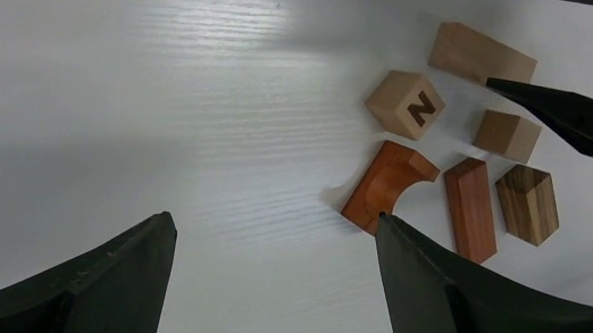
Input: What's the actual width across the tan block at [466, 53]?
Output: It's about 3.0 cm across.
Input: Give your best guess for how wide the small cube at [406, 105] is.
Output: I'd estimate 4.0 cm.
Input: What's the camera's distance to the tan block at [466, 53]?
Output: The tan block at [466, 53] sits about 29.3 cm away.
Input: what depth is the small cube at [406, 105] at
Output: Close to 26.3 cm.
